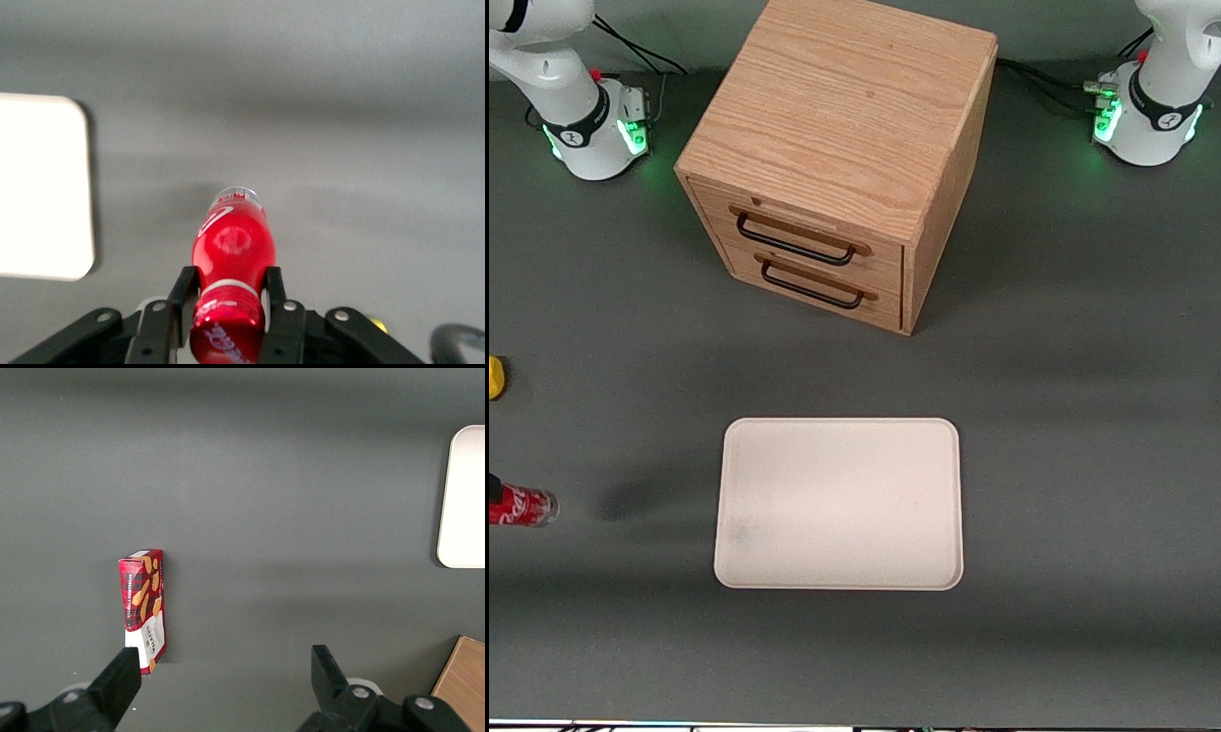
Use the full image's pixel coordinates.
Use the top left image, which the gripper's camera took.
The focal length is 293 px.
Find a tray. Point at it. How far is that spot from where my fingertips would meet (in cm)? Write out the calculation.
Where the fingertips would meet: pixel (227, 282), depth ~ 15.5 cm
Tray: pixel (45, 190), depth ~ 42.8 cm
Ahead = object depth - fingertip depth = 42.8 - 15.5 = 27.3 cm
Right of the fingertips ~ -28.6 cm
Down from the fingertips ~ -4.1 cm
Distance = sqrt(ahead**2 + right**2 + down**2) = sqrt(27.3**2 + (-28.6)**2 + (-4.1)**2) = 39.7 cm
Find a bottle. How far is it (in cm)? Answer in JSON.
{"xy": [231, 261], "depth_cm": 13.0}
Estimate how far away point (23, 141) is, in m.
0.414
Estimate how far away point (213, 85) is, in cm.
39.1
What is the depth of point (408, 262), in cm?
43.6
